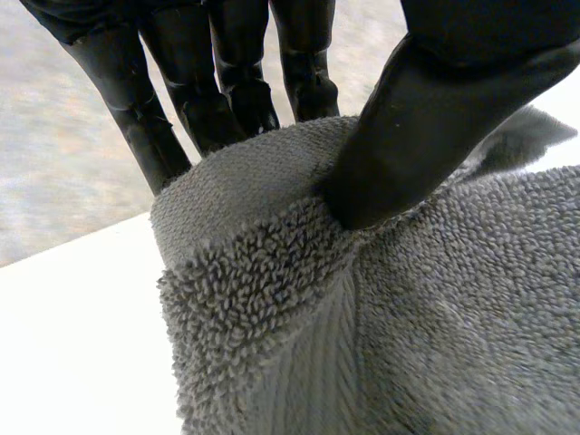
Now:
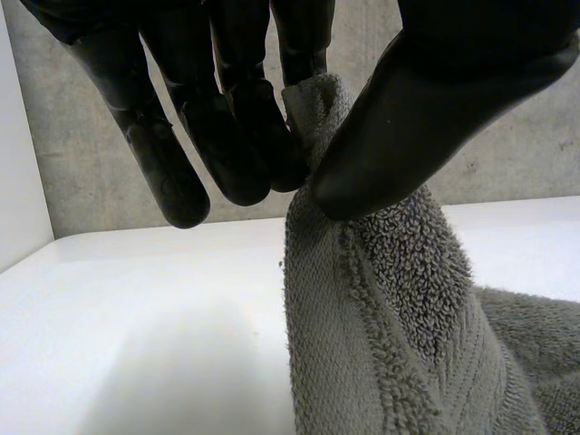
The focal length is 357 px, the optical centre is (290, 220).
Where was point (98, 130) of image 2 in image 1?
out of view
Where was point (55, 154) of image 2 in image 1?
out of view
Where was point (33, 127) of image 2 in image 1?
out of view
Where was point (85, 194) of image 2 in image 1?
out of view
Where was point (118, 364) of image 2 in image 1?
out of view
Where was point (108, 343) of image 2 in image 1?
out of view
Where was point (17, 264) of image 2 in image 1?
out of view
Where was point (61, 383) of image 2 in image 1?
out of view
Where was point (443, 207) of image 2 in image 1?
hidden
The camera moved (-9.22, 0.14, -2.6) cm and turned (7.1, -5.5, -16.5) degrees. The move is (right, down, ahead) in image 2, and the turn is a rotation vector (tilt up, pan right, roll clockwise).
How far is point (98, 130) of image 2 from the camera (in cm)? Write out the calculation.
Match in image 1: out of view, so can't triangulate
Depth ≈ 58.4 cm
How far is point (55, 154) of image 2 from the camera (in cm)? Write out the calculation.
Match in image 1: out of view, so can't triangulate
Depth ≈ 58.4 cm
